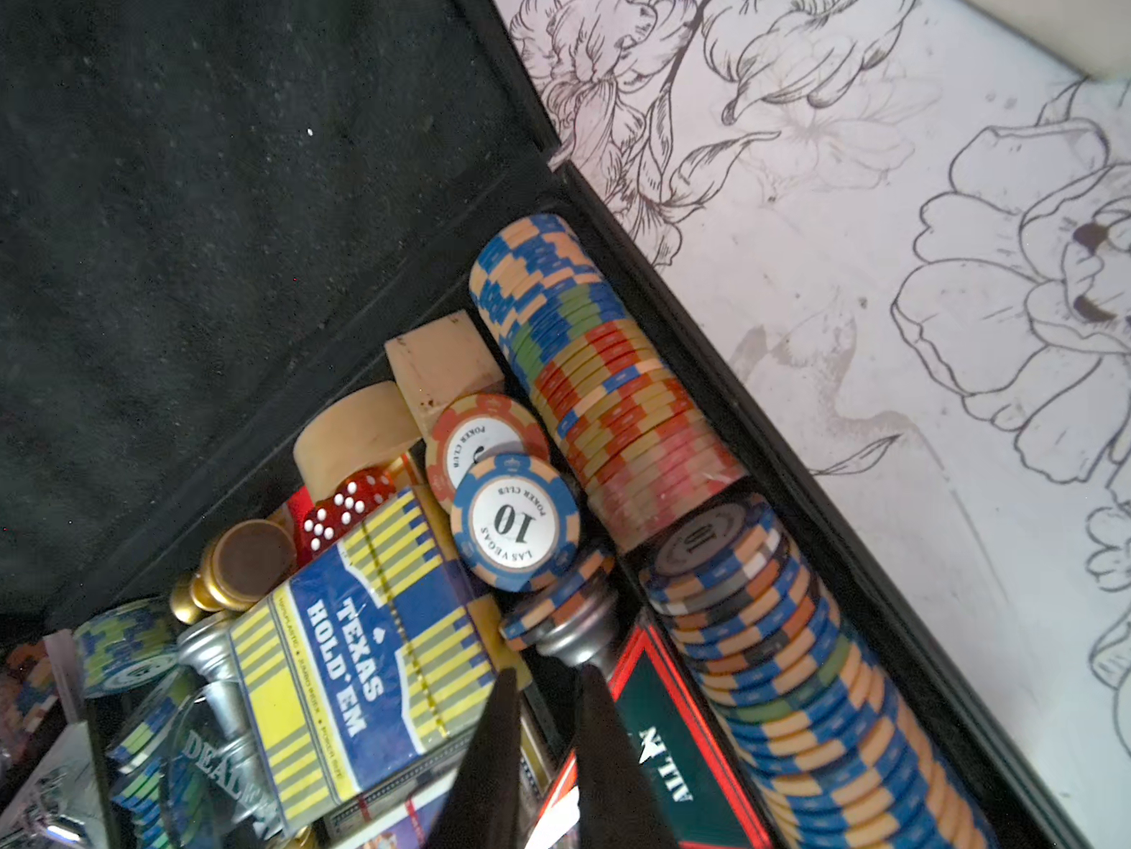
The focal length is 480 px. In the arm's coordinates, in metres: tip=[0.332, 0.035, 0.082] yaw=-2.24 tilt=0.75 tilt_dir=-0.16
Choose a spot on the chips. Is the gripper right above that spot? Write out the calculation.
Chips: at (652, 385)
Where the gripper would land: (603, 650)
Offset right in the picture: about 0.016 m
Offset up in the picture: about 0.064 m
Picture right, in the arm's axes = (cos(yaw), sin(yaw)) = (cos(-2.24), sin(-2.24)) = (-0.620, -0.784)
Picture up, in the arm's axes = (-sin(yaw), cos(yaw)) = (0.784, -0.620)
Move = offset right * picture right + offset up * picture up = 0.016 * (-0.620, -0.784) + 0.064 * (0.784, -0.620) = (0.040, -0.052) m
Target = tip + move = (0.332, 0.035) + (0.040, -0.052) = (0.372, -0.017) m
Length of the move = sqrt(0.040^2 + (-0.052)^2) = 0.066 m
Lined up (within 0.02 m)? 0.066 >= 0.02, so no
